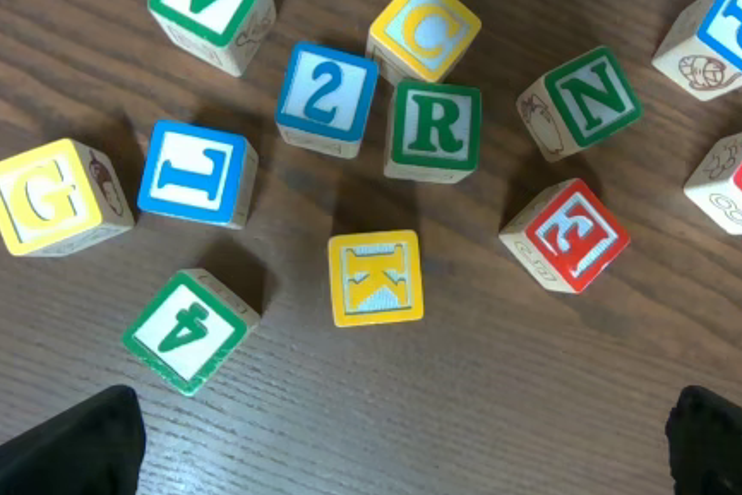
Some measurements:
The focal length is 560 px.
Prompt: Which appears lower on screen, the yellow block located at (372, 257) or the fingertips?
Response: the fingertips

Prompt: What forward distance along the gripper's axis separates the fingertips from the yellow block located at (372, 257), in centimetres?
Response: 9.1 centimetres

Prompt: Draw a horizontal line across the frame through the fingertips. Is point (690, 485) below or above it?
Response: below

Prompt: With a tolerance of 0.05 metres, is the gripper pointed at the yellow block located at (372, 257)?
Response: yep

